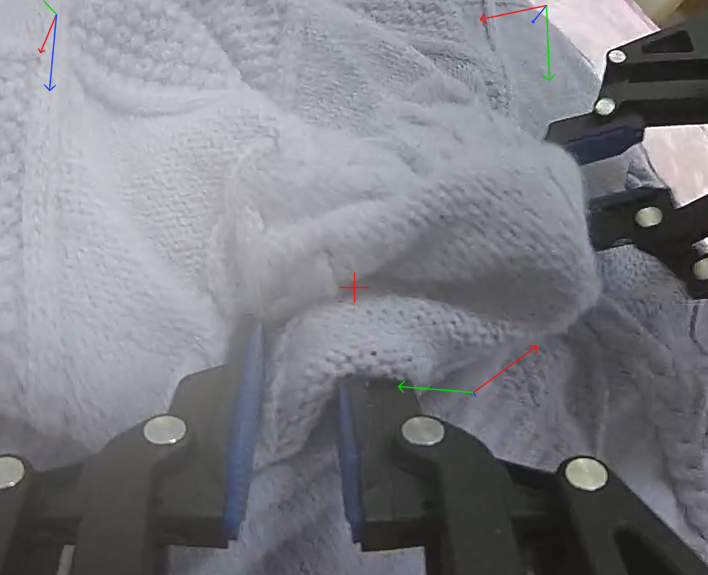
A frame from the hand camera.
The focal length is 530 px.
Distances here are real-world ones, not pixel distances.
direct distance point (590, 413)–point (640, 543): 142 mm
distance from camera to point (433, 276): 109 mm
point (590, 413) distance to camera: 191 mm
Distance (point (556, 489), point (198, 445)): 56 mm
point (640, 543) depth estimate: 60 mm
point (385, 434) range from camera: 85 mm
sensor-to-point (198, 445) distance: 78 mm
